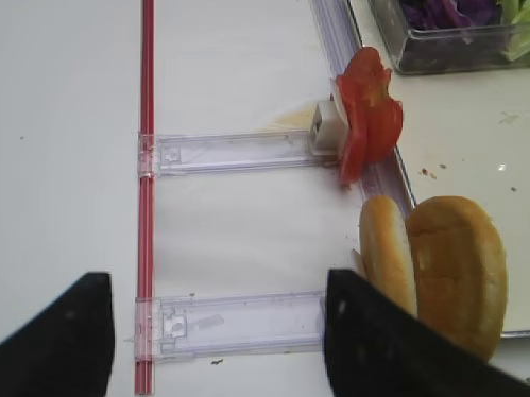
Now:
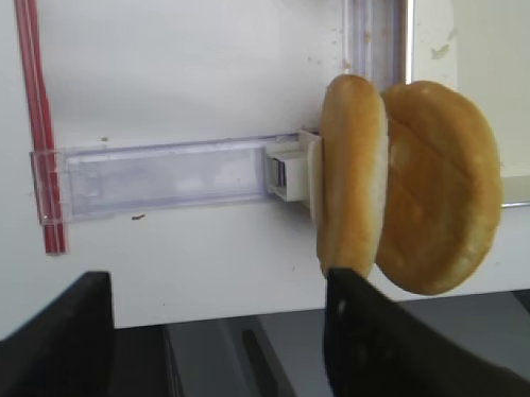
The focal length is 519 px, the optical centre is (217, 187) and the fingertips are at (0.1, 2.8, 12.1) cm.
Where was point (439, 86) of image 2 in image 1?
[436, 198]
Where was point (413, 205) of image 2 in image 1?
[444, 281]
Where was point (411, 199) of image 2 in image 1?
[442, 278]
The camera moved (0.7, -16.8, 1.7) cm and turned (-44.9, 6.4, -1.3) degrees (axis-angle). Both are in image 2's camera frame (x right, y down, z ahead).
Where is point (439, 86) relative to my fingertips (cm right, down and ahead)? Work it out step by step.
Match in image 1: (436, 198)
Lens distortion: small
Without the rotation = (436, 198) rotated by (44.9, -6.4, 1.3) degrees = (439, -288)
Parallax in y = -288 - 86 = -374 px
Pixels from centre = -288 - 187 = -475 px
Depth = (focal length * move down - pixels from centre * move ahead) / parallax = (519 * (-16.8) - (-475) * 1.7) / (-374) = (-8719.2 - (-807.5)) / (-374) = -7911.7 / (-374) = 21.2 cm
Right of the camera = (x - centre x) * depth / focal length = (439 - 217) * 21.2 / 519 = 9.1 cm
Down from the camera = (y - centre y) * depth / focal length = (86 - 187) * 21.2 / 519 = -4.1 cm
Offset = (right, down, depth) - fingertips = (9.1, -4.1, 21.2) - (0.1, 2.8, 12.1) = (9.0, -6.9, 9.1) cm
If I closed now, would that point be between the fingertips? no
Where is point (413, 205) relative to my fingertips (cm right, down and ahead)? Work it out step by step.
Match in image 1: (444, 281)
Lens distortion: small
Without the rotation = (444, 281) rotated by (44.9, -6.4, 1.3) degrees = (413, -160)
Parallax in y = -160 - 205 = -365 px
Pixels from centre = -160 - 187 = -347 px
Depth = (focal length * move down - pixels from centre * move ahead) / parallax = (519 * (-16.8) - (-347) * 1.7) / (-365) = (-8719.2 - (-589.9)) / (-365) = -8129.3 / (-365) = 22.3 cm
Right of the camera = (x - centre x) * depth / focal length = (413 - 217) * 22.3 / 519 = 8.4 cm
Down from the camera = (y - centre y) * depth / focal length = (205 - 187) * 22.3 / 519 = 0.8 cm
Offset = (right, down, depth) - fingertips = (8.4, 0.8, 22.3) - (0.1, 2.8, 12.1) = (8.3, -2.0, 10.2) cm
If I closed now, would that point be between the fingertips? no
